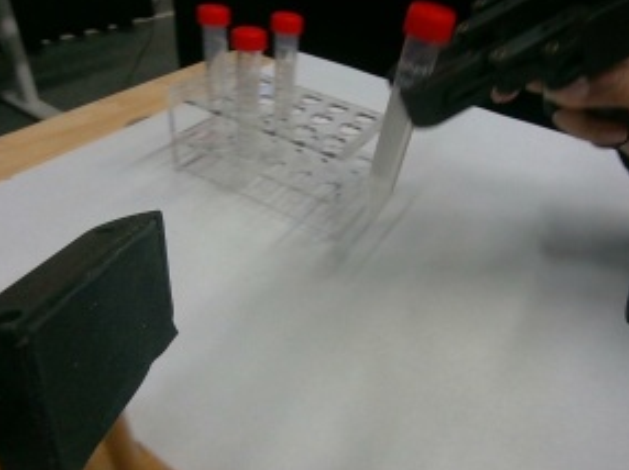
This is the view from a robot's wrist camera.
Is the red cap located at (429, 16)'s width bigger than 0.4 inches? Answer yes or no.
Yes.
